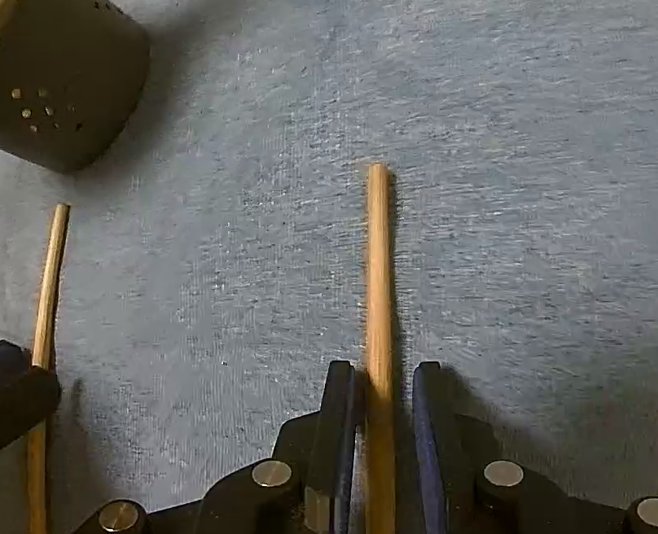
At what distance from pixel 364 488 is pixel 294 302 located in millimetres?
55

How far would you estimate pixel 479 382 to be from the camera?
119 millimetres

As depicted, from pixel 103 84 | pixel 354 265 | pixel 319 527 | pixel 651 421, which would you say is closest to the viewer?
pixel 319 527

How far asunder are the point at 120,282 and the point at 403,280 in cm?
10.1

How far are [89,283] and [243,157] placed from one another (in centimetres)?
7.8

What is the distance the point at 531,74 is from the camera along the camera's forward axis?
12.4 centimetres

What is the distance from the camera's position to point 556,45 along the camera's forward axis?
123mm

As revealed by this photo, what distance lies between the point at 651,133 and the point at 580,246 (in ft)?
0.125

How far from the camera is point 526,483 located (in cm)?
7.2

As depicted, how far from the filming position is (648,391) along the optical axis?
10.3 cm

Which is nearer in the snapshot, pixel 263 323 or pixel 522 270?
pixel 522 270

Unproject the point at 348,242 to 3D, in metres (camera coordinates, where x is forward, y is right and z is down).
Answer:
(0.138, 0.005, -0.007)

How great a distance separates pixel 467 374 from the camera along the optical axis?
0.397ft

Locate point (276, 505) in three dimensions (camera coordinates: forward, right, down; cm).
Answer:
(7.3, -0.9, 3.8)

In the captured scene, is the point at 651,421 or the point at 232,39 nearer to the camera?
the point at 651,421

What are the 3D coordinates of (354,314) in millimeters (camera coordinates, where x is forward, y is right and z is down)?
(134, 7, 13)

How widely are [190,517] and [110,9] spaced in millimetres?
179

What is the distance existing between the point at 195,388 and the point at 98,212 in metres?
0.080

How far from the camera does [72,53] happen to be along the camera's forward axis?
146mm

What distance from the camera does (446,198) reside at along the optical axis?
12.9 centimetres

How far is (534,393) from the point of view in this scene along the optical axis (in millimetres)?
114

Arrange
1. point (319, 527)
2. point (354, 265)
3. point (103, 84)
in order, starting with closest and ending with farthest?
1. point (319, 527)
2. point (354, 265)
3. point (103, 84)

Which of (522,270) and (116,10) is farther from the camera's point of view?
(116,10)
